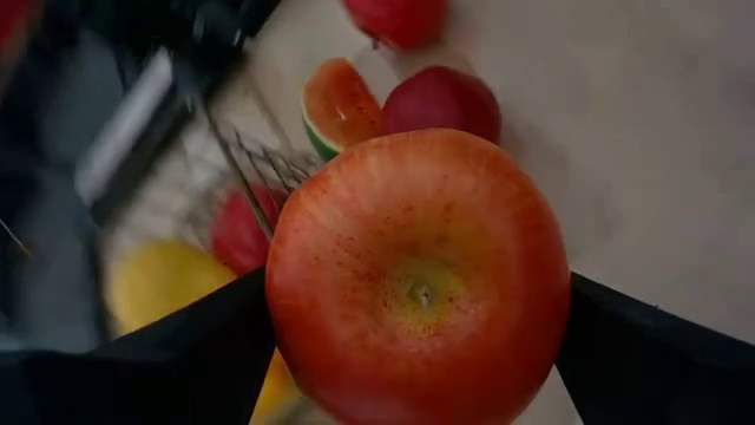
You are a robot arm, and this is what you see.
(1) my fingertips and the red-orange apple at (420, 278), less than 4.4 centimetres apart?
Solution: Yes.
